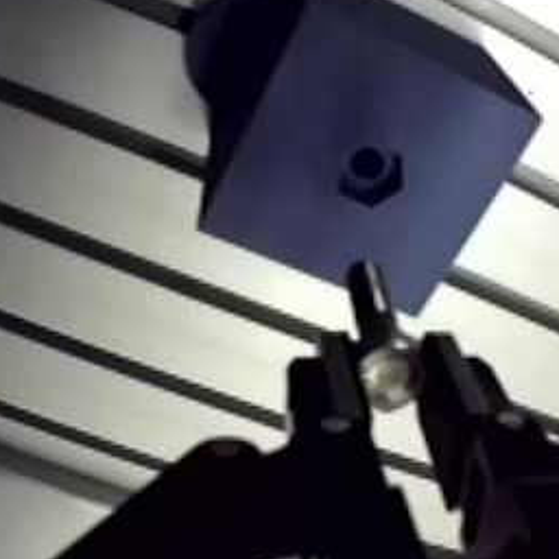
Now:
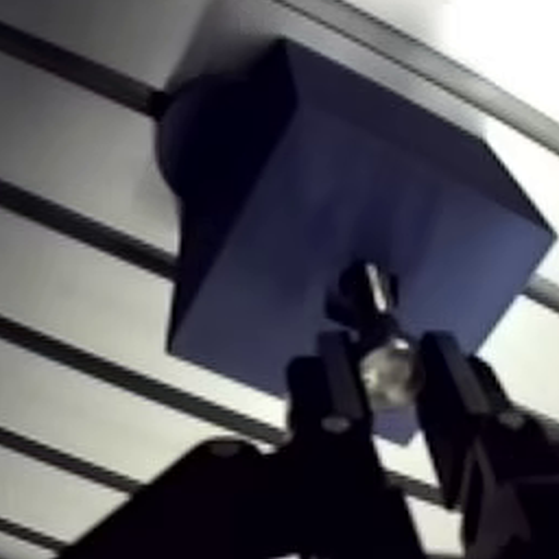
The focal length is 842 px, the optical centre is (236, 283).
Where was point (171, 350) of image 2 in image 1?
[202, 228]
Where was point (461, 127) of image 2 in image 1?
[461, 36]
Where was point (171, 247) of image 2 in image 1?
[201, 150]
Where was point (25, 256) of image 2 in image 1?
[67, 163]
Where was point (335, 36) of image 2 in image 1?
out of view
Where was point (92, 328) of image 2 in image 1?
[131, 229]
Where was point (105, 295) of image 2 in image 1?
[142, 197]
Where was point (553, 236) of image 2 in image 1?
[539, 121]
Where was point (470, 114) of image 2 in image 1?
[469, 24]
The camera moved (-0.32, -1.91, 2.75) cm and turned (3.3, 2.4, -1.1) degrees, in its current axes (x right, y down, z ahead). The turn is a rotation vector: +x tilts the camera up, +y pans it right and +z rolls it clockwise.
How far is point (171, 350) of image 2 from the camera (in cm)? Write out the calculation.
Match in image 1: (202, 228)
Lens distortion: small
With the camera's turn undone = (202, 228) rotated by (-3.3, -2.4, 1.1) degrees = (167, 276)
Shift in y = 276 − 350 = -74 px
Pixels from centre = 276 − 283 = -7 px
Depth = (focal length × move down − pixels from centre × move ahead) / shift = (842 × (-1.91) − (-7) × 2.75) / (-74) = (-1608.22 − (-19.25)) / (-74) = -1588.97 / (-74) = 21.5 cm
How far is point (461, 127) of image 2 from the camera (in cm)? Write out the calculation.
Match in image 1: (461, 36)
Lens distortion: too large to triangulate
Estimated depth ≈ 25.6 cm
